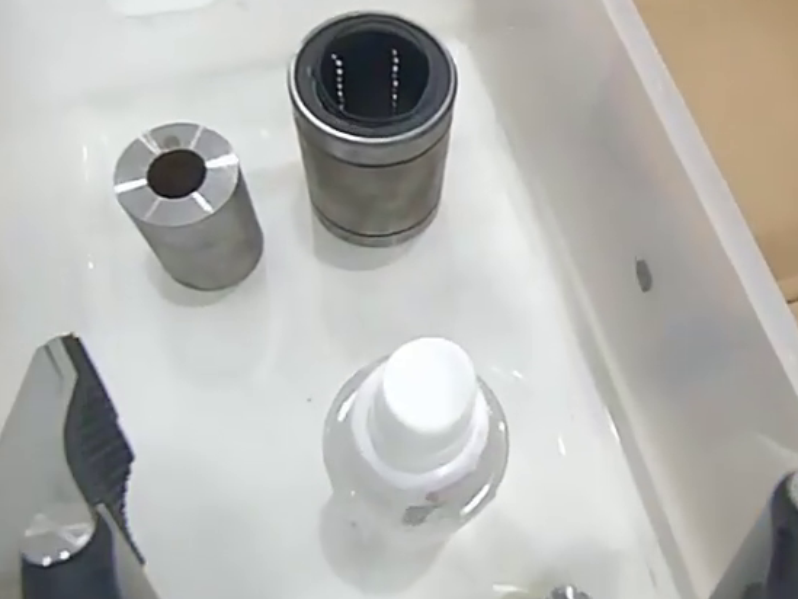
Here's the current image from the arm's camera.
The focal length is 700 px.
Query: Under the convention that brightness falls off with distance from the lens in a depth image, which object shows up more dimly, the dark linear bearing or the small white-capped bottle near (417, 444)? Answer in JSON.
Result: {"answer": "the dark linear bearing"}
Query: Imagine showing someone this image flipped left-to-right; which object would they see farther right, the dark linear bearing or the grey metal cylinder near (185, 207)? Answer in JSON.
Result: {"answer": "the grey metal cylinder"}
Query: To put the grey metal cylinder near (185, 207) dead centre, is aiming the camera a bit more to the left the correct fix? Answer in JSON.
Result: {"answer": "yes"}
